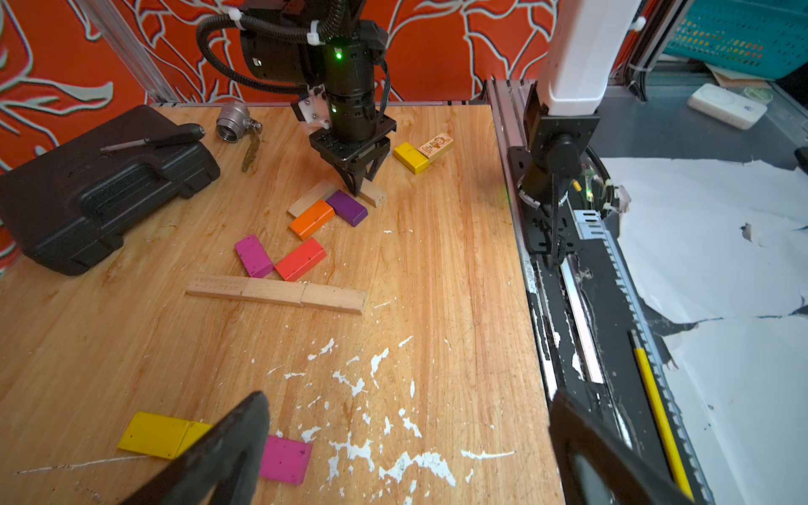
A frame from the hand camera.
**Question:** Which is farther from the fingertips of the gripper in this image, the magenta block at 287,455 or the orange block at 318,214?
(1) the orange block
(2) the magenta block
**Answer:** 1

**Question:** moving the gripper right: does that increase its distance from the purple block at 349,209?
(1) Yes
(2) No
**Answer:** 1

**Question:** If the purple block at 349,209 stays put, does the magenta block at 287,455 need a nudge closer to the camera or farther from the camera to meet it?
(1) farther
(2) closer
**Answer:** 1

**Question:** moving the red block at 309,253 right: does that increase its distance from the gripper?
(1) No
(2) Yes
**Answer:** 1

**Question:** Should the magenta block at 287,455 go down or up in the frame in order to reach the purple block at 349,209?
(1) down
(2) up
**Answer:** 2

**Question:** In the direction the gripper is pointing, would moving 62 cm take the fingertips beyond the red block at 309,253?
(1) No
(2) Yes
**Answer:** 2

